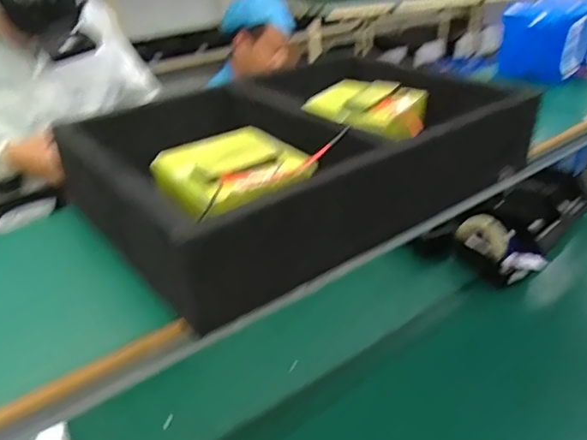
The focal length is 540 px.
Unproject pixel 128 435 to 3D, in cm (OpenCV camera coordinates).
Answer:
(-29.8, 38.8, 95.3)

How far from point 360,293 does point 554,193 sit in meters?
0.722

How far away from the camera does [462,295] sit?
53.01 inches

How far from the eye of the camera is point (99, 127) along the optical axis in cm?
67.2

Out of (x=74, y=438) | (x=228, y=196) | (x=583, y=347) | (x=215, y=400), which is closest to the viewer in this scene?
(x=228, y=196)

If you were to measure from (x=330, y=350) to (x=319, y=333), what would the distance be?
0.140 feet

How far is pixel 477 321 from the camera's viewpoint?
134.3 centimetres

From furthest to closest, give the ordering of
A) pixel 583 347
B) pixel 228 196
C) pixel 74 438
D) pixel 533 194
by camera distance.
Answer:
pixel 533 194 > pixel 583 347 > pixel 74 438 > pixel 228 196

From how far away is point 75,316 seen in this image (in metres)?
0.822

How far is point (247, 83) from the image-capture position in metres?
0.771

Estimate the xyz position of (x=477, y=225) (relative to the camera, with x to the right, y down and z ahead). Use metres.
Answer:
(0.459, 0.014, 1.357)

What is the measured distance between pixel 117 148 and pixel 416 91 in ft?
1.535

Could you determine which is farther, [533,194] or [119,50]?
[533,194]

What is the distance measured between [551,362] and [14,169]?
1.314 metres

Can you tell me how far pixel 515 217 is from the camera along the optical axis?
152.6 cm

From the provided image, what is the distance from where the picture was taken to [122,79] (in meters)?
1.319

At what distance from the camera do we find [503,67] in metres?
1.372

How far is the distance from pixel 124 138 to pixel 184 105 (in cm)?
9.3

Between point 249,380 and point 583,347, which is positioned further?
point 583,347

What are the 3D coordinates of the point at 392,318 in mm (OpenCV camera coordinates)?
(227, 224, 1236)

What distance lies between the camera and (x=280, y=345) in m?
1.100

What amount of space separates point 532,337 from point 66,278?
1.094 meters

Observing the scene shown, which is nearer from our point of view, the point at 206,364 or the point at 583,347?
the point at 206,364
